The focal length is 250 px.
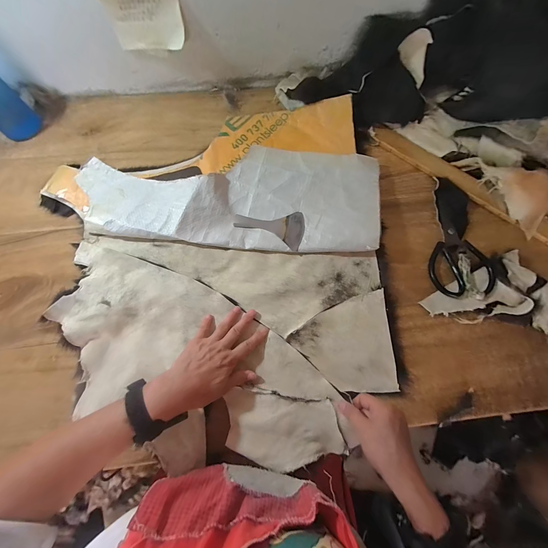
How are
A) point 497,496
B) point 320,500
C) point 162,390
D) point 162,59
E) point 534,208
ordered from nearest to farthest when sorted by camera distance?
point 320,500
point 162,390
point 534,208
point 162,59
point 497,496

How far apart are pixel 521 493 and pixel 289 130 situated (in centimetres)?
189.4

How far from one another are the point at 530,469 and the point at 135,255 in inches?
75.09

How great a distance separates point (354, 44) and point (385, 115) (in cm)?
16.8

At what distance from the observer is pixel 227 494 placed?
247mm

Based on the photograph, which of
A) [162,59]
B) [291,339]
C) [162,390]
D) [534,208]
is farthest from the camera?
[162,59]

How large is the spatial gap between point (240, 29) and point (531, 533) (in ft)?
7.29

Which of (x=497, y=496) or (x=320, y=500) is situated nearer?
(x=320, y=500)

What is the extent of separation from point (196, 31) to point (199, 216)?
0.38 metres

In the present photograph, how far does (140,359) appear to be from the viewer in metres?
0.42

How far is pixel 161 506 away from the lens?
229 mm

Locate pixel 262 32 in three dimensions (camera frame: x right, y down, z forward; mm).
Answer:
(-24, -513, 525)

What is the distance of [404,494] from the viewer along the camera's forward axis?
297 millimetres

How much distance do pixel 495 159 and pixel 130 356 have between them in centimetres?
78.5

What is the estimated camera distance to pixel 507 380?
42.7 centimetres

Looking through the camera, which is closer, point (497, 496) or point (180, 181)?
point (180, 181)

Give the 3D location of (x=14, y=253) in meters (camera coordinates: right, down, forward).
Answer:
(-0.507, -0.040, 0.483)

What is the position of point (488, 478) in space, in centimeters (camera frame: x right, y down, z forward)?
(106.4, 101.2, 122.4)

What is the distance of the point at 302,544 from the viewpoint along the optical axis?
8.65 inches

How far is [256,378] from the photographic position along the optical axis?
40.8 centimetres

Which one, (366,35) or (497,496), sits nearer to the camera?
(366,35)

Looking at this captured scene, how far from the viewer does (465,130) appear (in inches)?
20.46

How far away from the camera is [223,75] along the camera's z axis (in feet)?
1.93
